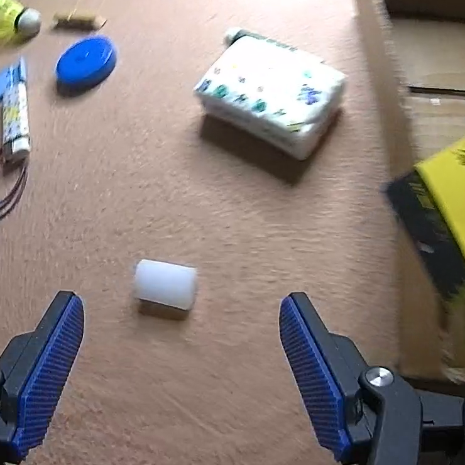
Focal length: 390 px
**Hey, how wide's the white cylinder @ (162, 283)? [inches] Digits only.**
0.8

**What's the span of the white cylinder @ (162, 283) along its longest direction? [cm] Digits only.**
3.2

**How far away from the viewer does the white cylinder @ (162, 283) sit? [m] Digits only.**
0.193

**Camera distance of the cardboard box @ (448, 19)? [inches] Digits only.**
8.6

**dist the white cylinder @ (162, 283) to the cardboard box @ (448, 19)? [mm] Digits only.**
280

